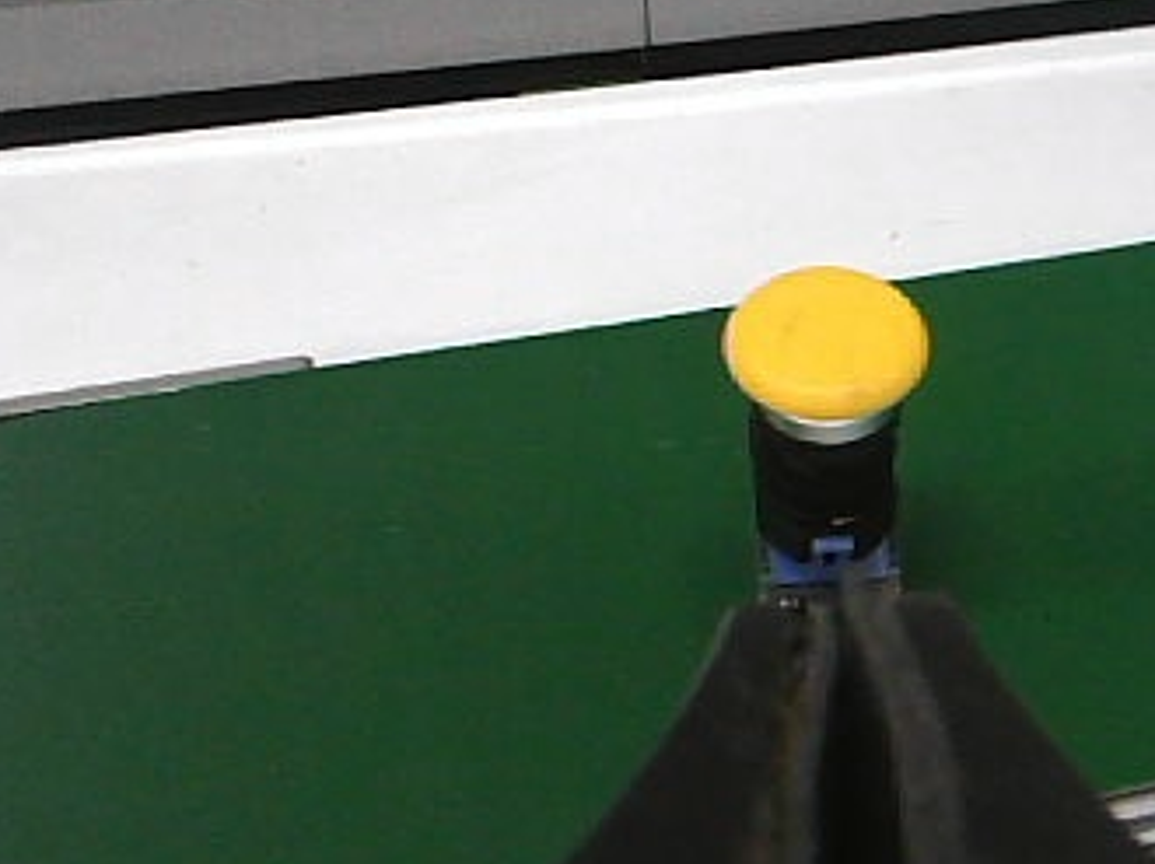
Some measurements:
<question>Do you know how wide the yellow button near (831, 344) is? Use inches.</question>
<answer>Around 1.4 inches across.</answer>
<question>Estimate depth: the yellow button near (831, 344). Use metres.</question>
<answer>Close to 0.302 metres.</answer>
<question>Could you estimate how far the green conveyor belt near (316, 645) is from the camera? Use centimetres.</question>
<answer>That's 35.7 centimetres.</answer>
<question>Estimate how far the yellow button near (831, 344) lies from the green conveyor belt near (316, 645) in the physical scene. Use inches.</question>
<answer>Estimated: 5.3 inches.</answer>
